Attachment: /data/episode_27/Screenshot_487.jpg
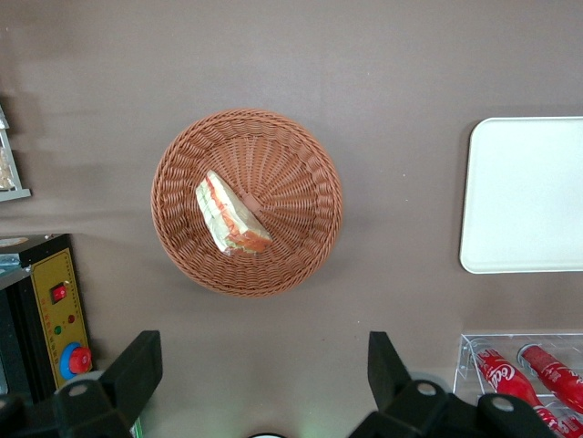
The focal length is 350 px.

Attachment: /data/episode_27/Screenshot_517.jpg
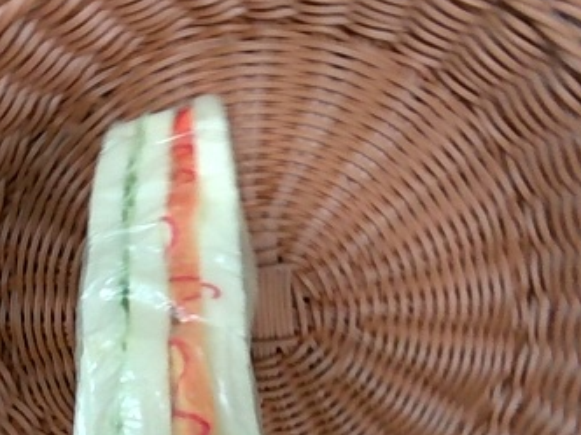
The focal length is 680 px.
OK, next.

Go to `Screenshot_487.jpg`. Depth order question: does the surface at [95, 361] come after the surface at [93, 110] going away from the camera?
Yep
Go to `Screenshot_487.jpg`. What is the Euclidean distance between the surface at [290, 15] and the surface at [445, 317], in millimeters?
~575 millimetres
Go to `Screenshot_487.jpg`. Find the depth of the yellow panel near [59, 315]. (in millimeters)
~559 millimetres
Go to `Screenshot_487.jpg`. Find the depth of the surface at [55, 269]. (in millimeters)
~557 millimetres
